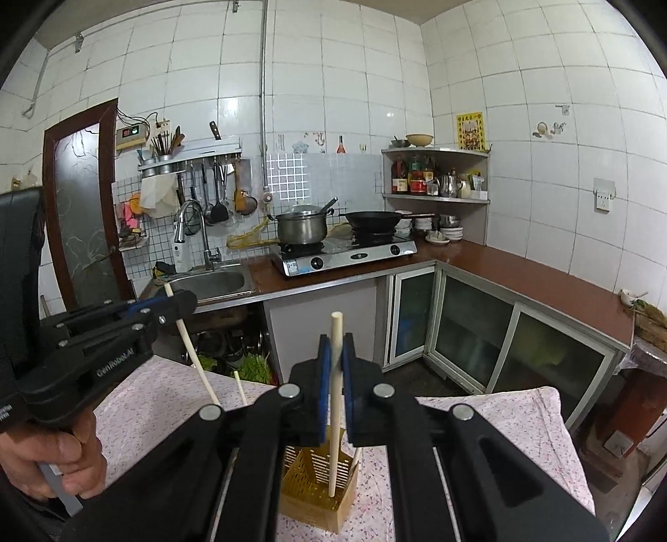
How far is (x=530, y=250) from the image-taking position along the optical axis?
1.266m

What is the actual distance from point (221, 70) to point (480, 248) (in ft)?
6.626

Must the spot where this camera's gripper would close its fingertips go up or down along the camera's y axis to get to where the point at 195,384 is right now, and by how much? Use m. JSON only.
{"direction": "down", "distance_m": 0.229}

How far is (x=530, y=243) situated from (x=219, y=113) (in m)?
2.034

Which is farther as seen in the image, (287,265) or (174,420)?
(287,265)

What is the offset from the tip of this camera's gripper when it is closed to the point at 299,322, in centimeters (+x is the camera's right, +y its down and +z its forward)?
(-16.0, 18.8, 103.1)

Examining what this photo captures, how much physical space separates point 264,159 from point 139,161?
77.1cm

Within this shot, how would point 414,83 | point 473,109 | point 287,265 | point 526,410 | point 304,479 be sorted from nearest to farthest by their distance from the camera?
point 304,479
point 526,410
point 287,265
point 473,109
point 414,83

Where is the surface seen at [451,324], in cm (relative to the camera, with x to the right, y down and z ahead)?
(68.2, 29.0, 136.1)

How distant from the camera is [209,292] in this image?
1.046m

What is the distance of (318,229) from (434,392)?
3.795ft

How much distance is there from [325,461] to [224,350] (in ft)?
3.826

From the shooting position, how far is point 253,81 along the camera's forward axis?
46.10 inches

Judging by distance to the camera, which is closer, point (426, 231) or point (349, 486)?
point (349, 486)

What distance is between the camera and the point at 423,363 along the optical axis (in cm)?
160.0

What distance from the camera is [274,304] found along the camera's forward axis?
1065 millimetres

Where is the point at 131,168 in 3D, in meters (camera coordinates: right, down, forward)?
(-1.160, -0.607, 1.035)

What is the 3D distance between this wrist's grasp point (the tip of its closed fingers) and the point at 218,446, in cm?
8.5

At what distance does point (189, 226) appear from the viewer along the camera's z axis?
1.261m

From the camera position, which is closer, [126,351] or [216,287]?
[126,351]

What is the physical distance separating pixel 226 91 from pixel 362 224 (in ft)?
3.793

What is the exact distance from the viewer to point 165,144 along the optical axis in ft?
3.368

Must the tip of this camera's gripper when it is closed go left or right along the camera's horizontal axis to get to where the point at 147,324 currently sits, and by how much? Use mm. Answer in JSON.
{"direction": "left", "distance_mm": 103}

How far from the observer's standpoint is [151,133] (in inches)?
39.60

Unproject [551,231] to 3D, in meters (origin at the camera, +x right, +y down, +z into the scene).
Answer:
(1.285, -0.251, 1.094)

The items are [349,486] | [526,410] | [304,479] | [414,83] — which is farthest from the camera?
[414,83]

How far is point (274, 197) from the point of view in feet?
4.760
